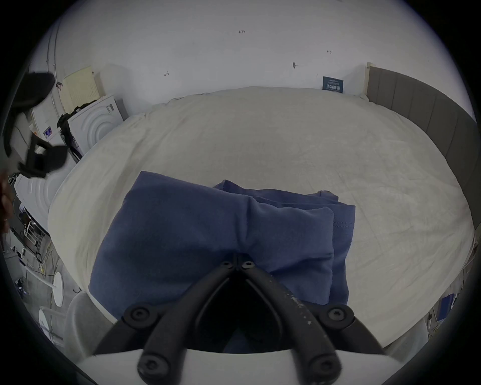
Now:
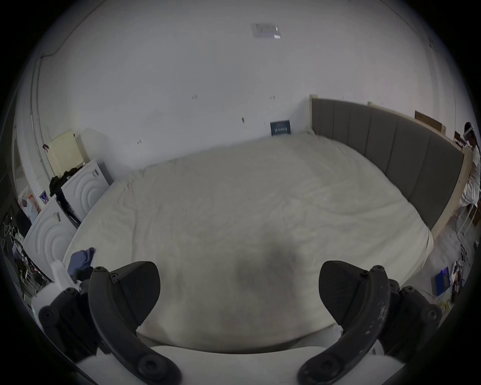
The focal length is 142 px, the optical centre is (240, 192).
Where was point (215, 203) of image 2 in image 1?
[273, 117]
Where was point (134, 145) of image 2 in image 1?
[159, 78]
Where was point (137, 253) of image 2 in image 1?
[131, 171]
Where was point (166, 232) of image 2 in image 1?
[188, 141]
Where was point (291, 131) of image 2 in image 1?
[343, 92]
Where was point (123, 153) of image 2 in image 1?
[145, 87]
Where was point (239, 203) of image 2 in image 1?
[312, 122]
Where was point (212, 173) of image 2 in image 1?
[261, 98]
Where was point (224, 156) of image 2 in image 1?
[272, 91]
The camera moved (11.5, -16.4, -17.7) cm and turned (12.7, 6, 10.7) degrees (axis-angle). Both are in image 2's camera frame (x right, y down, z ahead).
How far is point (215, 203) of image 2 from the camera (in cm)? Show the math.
In image 1: (273, 117)
Lens distortion: too large to triangulate
Depth ≈ 53.7 cm
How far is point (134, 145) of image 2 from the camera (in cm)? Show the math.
In image 1: (159, 78)
Lens distortion: too large to triangulate
Depth ≈ 107.5 cm
